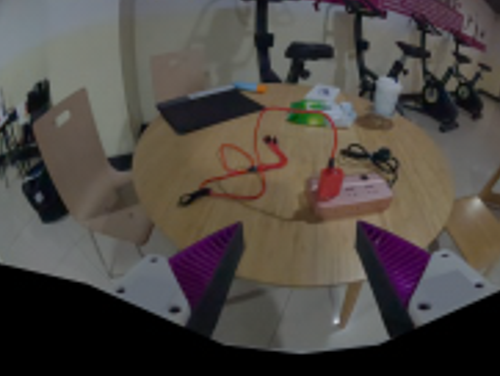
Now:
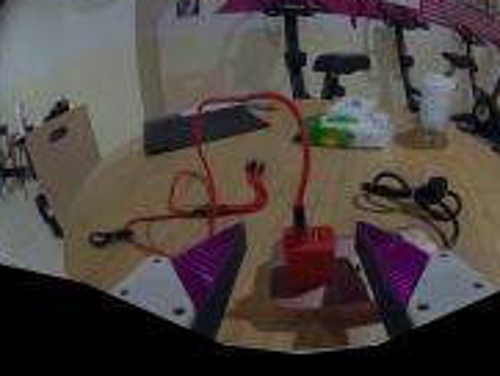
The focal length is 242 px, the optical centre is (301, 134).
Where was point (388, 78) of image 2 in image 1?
[343, 58]
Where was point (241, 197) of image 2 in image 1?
[270, 159]
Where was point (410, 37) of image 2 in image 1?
[367, 23]
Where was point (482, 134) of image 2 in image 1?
[429, 113]
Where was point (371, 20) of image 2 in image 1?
[333, 5]
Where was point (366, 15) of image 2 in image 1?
[328, 0]
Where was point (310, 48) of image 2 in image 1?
[276, 29]
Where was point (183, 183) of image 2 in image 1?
[227, 153]
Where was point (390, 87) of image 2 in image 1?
[345, 65]
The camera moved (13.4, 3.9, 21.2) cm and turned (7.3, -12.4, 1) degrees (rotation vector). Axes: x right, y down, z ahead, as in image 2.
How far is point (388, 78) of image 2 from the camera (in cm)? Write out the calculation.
Match in image 1: (343, 58)
Lens distortion: too large to triangulate
Depth ≈ 246.5 cm
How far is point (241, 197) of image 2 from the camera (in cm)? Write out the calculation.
Match in image 1: (270, 159)
Lens distortion: small
Corrected for the turn = (270, 159) rotated by (-7.3, 12.4, -1) degrees = (323, 191)
Shift in x = 323 − 241 = 82 px
Pixels from centre = 323 − 301 = 22 px
Depth = (focal length × move right − pixels from centre × move ahead) / shift = (242 × 13.4 − 22 × 21.2) / 82 = (3242.8 − 466.4) / 82 = 2776.4 / 82 = 33.9 cm
